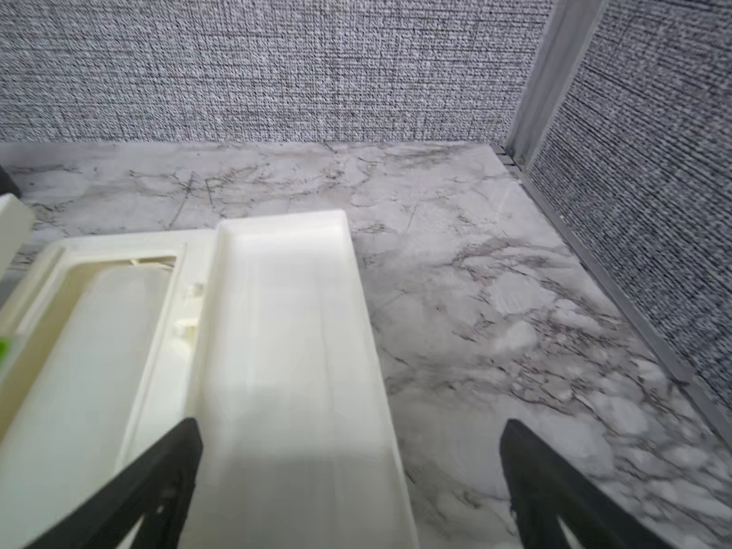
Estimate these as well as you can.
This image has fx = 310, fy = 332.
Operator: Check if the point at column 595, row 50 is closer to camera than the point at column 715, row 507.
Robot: no
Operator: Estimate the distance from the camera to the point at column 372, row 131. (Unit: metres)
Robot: 0.416 meters
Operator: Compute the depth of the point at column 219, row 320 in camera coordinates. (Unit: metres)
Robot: 0.137 meters
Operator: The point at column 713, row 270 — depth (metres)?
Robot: 0.262 meters
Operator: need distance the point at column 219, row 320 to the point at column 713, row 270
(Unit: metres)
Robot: 0.371 meters
